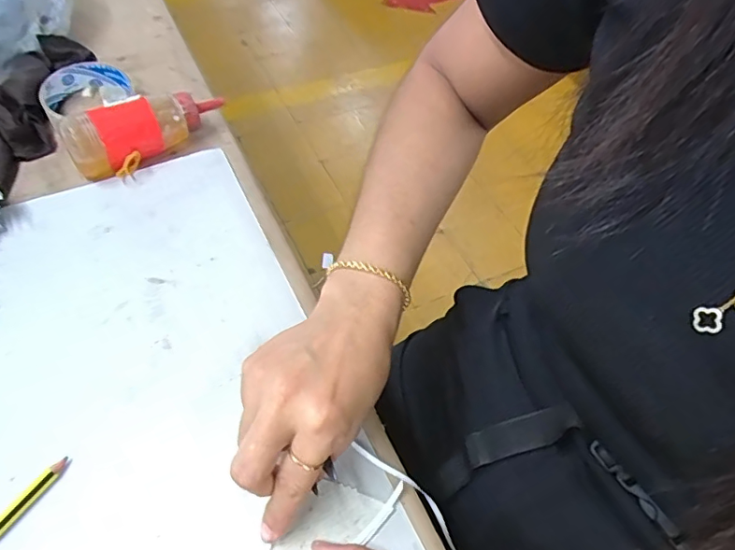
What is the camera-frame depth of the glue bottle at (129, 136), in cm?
47.1
